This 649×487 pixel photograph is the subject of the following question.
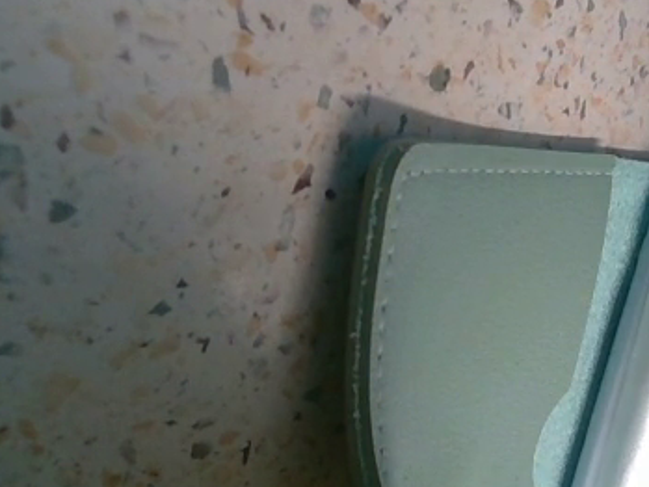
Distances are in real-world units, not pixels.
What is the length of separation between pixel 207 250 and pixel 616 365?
93 mm

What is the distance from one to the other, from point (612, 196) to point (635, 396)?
0.134ft

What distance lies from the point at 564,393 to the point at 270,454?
6.4cm

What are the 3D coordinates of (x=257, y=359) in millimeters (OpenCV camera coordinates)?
(-7, 13, 82)

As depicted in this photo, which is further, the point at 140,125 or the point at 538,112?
the point at 538,112

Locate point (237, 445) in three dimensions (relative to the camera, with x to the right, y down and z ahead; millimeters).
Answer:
(-10, 24, 84)

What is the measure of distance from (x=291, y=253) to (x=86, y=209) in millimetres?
24

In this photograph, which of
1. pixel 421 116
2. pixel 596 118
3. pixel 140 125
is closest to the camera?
pixel 140 125

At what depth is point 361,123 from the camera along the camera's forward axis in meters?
0.082

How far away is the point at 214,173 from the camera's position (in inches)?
2.81

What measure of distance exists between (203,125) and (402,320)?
1.50 inches

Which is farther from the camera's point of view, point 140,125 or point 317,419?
point 317,419

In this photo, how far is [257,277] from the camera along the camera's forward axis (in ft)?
0.258

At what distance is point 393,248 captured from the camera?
0.287 ft

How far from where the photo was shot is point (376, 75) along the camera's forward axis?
0.267ft

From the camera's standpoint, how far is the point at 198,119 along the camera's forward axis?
0.069m

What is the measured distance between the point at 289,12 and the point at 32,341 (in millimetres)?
39

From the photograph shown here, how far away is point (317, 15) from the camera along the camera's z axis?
7.4cm

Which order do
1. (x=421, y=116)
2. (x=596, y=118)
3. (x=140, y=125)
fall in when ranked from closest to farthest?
(x=140, y=125) < (x=421, y=116) < (x=596, y=118)

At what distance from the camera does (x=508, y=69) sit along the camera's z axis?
9.6 centimetres

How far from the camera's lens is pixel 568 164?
0.356ft

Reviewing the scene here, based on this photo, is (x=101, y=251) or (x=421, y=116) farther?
(x=421, y=116)

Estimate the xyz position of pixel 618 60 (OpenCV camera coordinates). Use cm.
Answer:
(4.7, -2.9, 11.4)
